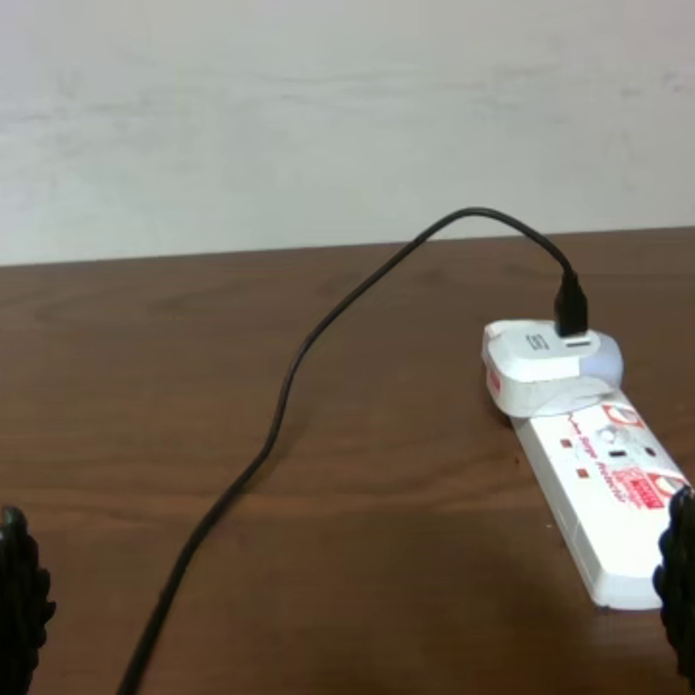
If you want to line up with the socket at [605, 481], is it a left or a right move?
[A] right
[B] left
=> [A]
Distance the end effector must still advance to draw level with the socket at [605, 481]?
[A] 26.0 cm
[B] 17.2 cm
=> [B]
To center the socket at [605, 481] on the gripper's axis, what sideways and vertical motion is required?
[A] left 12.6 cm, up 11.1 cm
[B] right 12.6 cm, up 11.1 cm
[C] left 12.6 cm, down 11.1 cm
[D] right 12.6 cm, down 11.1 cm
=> [D]
